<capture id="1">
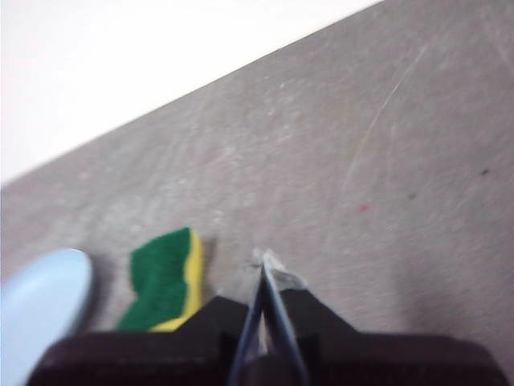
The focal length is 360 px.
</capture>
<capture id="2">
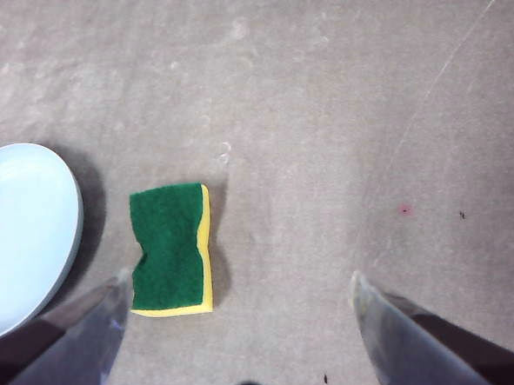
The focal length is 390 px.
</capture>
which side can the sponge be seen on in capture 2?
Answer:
left
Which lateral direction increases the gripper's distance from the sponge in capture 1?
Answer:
right
